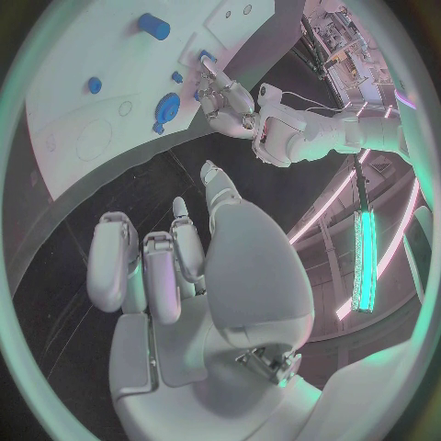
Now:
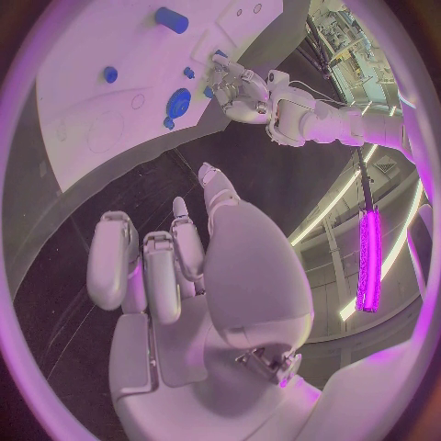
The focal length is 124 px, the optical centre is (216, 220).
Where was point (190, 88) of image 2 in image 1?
[179, 93]
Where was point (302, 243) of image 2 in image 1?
[298, 243]
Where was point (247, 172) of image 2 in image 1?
[241, 173]
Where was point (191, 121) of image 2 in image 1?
[182, 125]
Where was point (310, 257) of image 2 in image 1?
[306, 257]
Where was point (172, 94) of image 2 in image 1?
[160, 99]
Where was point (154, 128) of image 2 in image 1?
[144, 133]
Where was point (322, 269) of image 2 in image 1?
[317, 269]
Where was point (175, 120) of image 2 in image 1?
[165, 125]
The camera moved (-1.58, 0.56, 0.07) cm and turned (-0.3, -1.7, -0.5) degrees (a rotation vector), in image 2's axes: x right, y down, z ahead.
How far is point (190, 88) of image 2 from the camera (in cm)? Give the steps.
In image 1: (179, 93)
Lens distortion: too large to triangulate
Estimated depth ≈ 21.0 cm
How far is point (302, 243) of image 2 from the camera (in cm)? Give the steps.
In image 1: (298, 243)
Lens distortion: too large to triangulate
Estimated depth ≈ 235.0 cm
